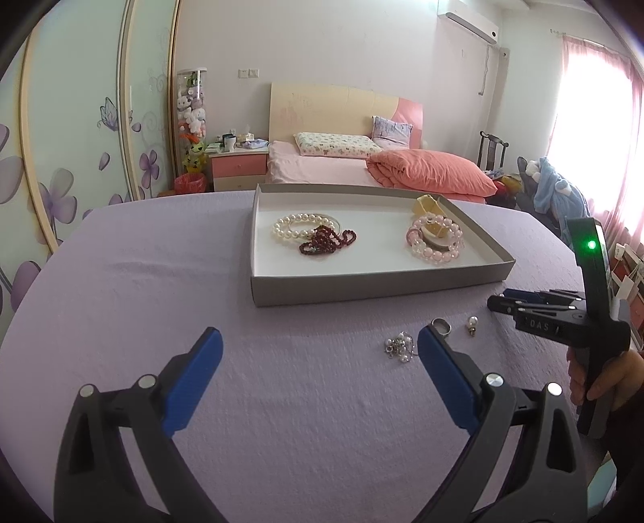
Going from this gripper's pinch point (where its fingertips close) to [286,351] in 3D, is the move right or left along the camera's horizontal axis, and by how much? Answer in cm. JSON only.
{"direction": "left", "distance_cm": 2.6}

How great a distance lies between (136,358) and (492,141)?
301.4cm

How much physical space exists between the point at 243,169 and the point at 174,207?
1610 mm

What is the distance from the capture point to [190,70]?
51.39 inches

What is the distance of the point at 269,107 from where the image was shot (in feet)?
5.92

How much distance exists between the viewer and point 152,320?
179 millimetres

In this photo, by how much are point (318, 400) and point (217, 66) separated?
232.9 centimetres

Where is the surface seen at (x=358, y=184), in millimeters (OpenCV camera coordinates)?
(209, -442, 1346)

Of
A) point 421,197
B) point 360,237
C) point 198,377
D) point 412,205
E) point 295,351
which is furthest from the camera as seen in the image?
point 412,205

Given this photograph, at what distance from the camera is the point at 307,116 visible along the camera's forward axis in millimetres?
1870

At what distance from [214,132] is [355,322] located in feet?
7.27

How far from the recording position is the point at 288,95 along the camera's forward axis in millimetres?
1723

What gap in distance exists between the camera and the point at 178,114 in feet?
4.80

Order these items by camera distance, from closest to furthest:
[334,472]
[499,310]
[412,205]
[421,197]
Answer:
[334,472]
[499,310]
[421,197]
[412,205]

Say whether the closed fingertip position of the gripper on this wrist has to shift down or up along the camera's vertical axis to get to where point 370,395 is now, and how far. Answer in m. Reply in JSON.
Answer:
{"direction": "down", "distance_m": 0.060}

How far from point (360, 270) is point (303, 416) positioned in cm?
16.4

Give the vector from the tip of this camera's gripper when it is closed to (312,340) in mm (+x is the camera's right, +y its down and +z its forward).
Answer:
(-7, 28, 60)

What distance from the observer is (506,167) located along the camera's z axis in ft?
7.00

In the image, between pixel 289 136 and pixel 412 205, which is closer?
pixel 412 205

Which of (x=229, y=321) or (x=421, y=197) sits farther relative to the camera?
(x=421, y=197)

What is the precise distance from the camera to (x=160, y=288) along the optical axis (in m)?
0.21

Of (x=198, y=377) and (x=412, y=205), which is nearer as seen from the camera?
(x=198, y=377)

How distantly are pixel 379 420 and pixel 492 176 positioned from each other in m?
2.66

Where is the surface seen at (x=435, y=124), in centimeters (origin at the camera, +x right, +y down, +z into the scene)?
(125.2, -151.2, 219.8)

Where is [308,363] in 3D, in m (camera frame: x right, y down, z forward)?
(-0.009, 0.075, 0.173)

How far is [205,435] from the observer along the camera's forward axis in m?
0.12

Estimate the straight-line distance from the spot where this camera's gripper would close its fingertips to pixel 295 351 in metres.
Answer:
0.06
